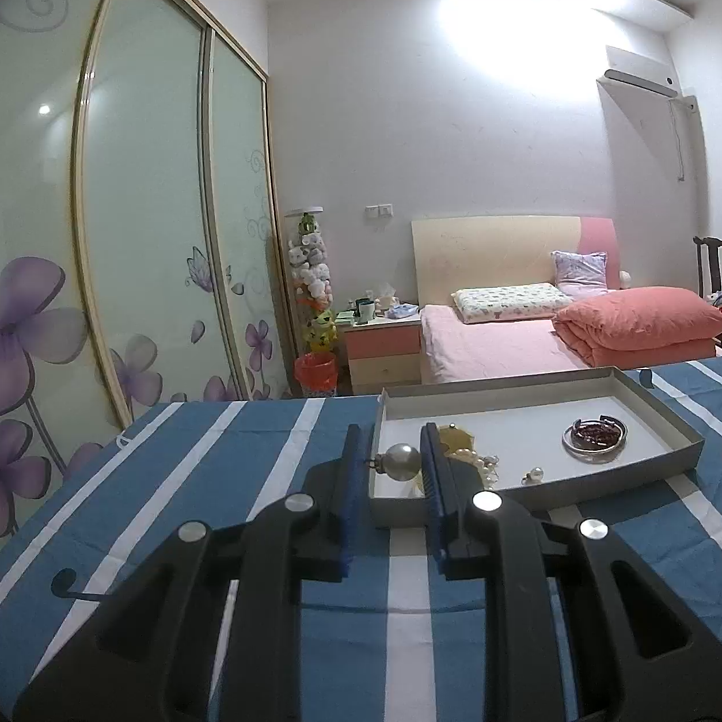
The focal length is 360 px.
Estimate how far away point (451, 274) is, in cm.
219.9
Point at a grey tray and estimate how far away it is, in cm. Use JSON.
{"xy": [654, 405], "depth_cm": 32.7}
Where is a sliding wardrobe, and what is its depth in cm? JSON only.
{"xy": [135, 204], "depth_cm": 85.4}
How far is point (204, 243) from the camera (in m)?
1.327
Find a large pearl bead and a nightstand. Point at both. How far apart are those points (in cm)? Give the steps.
Large pearl bead: at (404, 462), depth ~ 11.4 cm
Nightstand: at (383, 348), depth ~ 204.8 cm
Offset in the image plane ~ 7.4 cm
Depth offset = 204.8 - 11.4 = 193.4 cm
Distance = sqrt(offset in the image plane**2 + depth offset**2) = sqrt(7.4**2 + 193.4**2) = 193.5 cm
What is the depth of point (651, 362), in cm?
108.8
